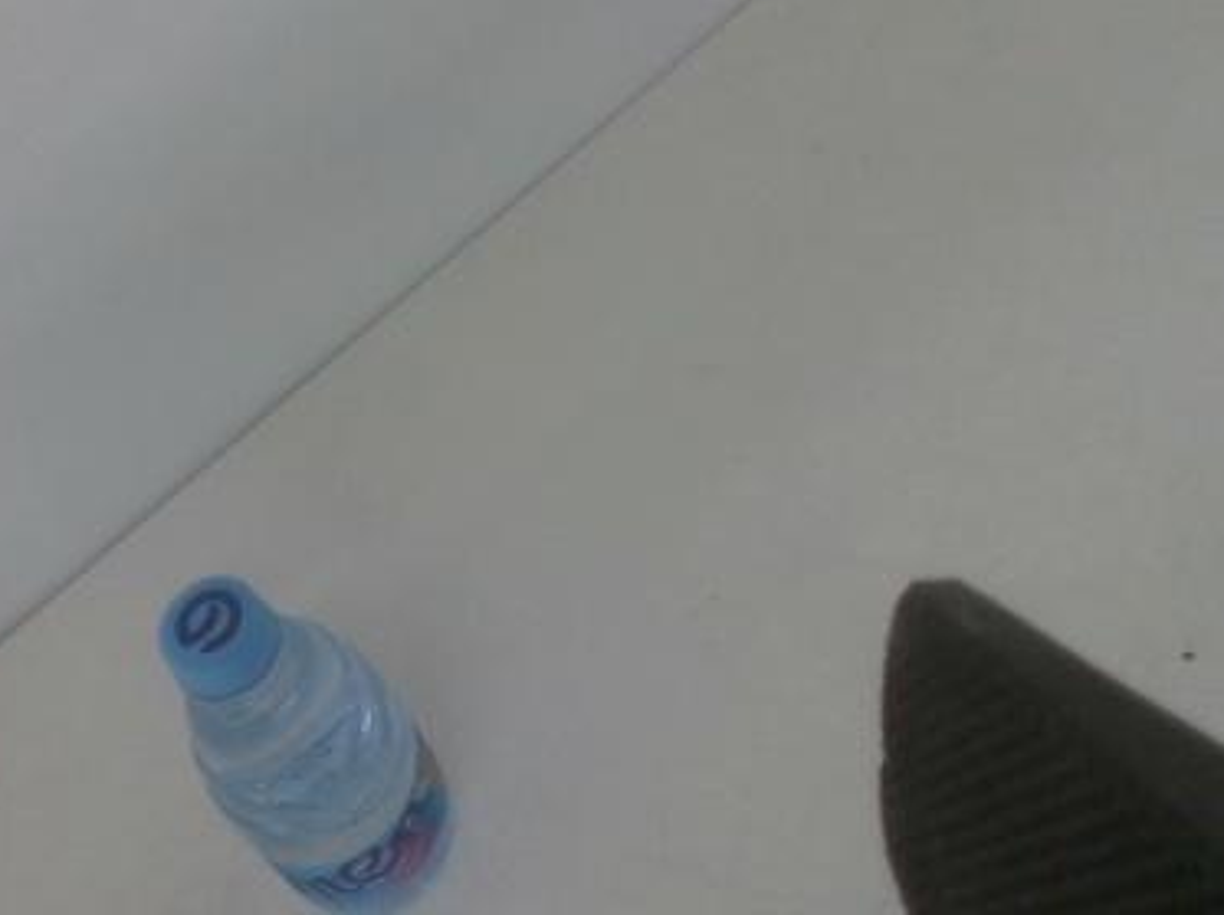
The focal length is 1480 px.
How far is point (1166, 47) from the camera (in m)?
0.654
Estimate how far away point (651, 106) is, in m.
0.730
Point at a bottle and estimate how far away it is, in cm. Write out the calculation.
Position in the image: (296, 759)
Opposite edges: (220, 810), (378, 672)
Apparent span = sqrt((378 - 220)^2 + (810 - 672)^2) = 210 px
Physical span: about 6.4 cm
Depth = focal length * physical span / apparent span = 1480 * 6.4 / 210 = 45.1 cm
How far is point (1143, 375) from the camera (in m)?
0.562
